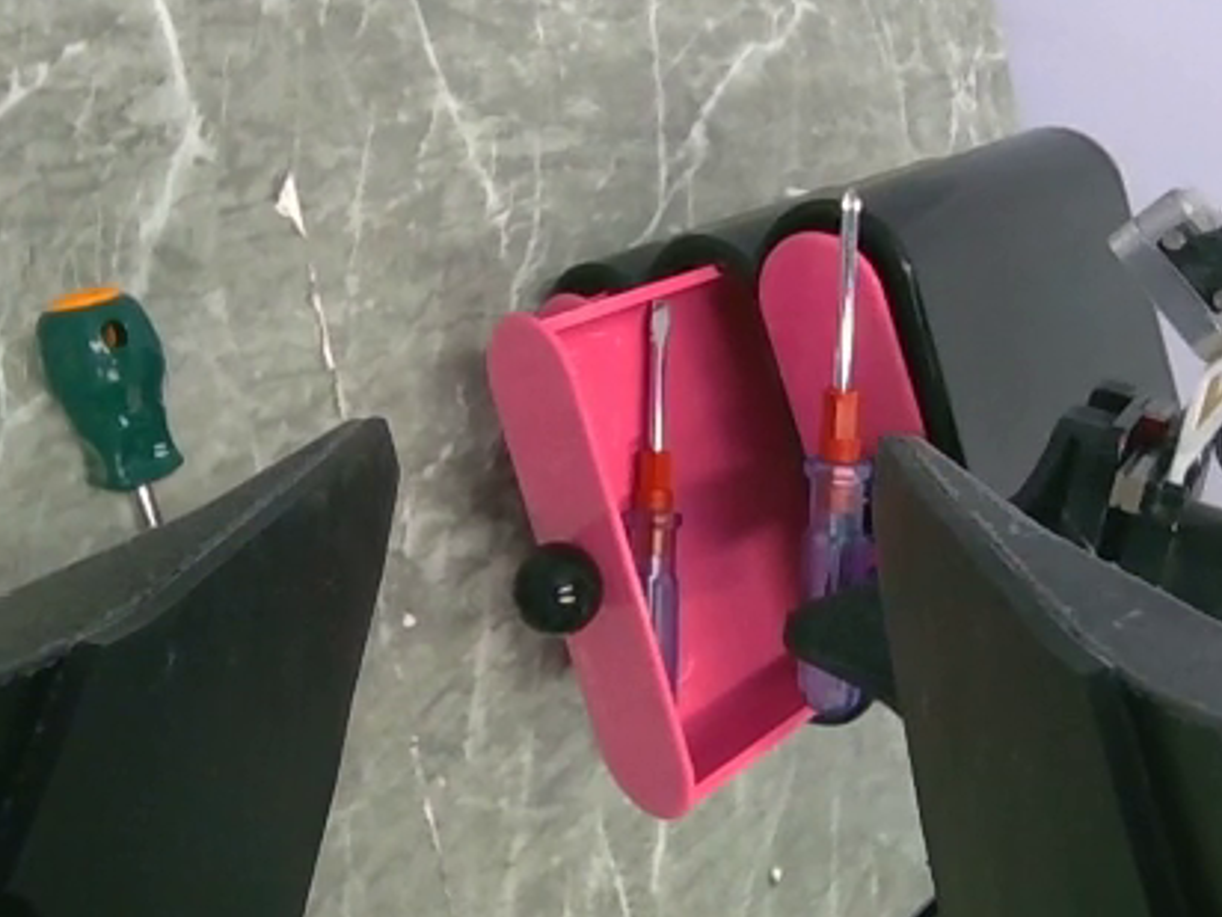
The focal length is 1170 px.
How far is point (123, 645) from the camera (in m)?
0.08
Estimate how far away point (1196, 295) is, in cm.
29.0
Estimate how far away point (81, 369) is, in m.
0.34
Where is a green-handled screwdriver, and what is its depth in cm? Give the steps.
Position in the image: (105, 363)
Opposite edges: (73, 292), (154, 480)
Size in pixels = √((154 - 73)² + (480 - 292)²) = 205 px
Physical size ≈ 6.1 cm
Distance from the camera = focal length · physical size / size in pixels = 1170 · 6.1 / 205 = 34.8 cm
